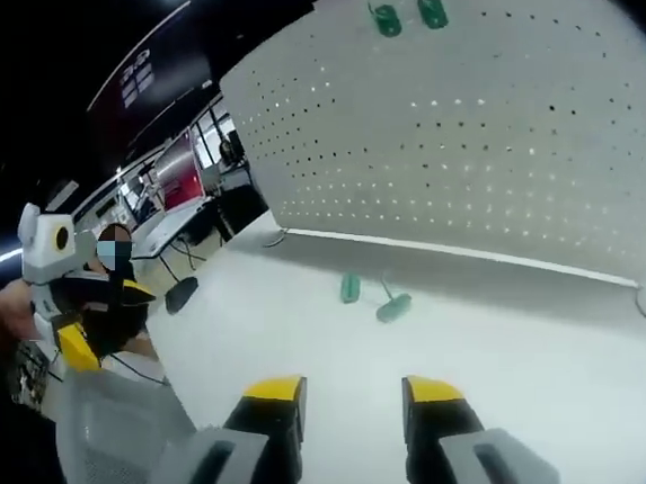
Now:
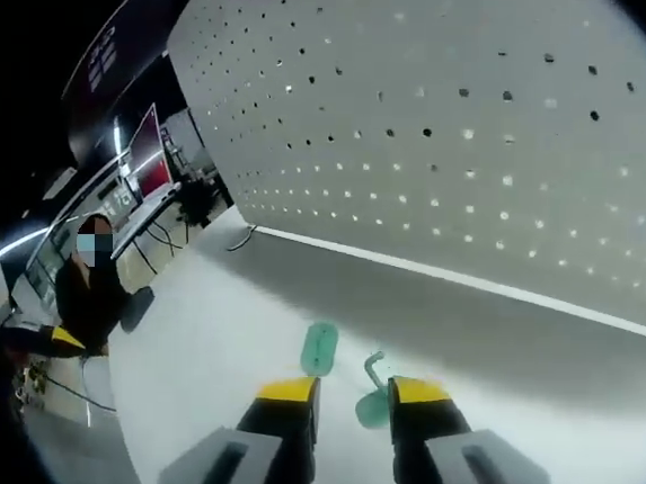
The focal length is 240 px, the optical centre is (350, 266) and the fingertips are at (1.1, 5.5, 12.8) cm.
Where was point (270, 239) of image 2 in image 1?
[301, 238]
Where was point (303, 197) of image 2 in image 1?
[333, 205]
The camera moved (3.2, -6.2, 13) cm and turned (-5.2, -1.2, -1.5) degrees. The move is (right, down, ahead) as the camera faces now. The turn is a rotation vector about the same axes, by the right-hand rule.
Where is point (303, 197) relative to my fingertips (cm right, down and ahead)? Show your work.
In image 1: (333, 205)
Lens distortion: small
With the camera's turn undone = (333, 205) rotated by (5.2, 1.2, 1.5) degrees = (340, 181)
Shift in x = 340 - 303 = 37 px
Pixels from centre = 340 - 350 = -10 px
Depth = (focal length × move right - pixels from centre × move ahead) / shift = (240 × 3.2 - (-10) × 13) / 37 = (768 - (-130)) / 37 = 898 / 37 = 24.3 cm
Right of the camera ≈ -4.9 cm
Down from the camera ≈ -7.3 cm
Offset = (right, down, depth) - fingertips = (-4.9, -7.3, 24.3) - (1.1, 5.5, 12.8) = (-6.0, -12.8, 11.5) cm
Is that point where the fingertips would close? no
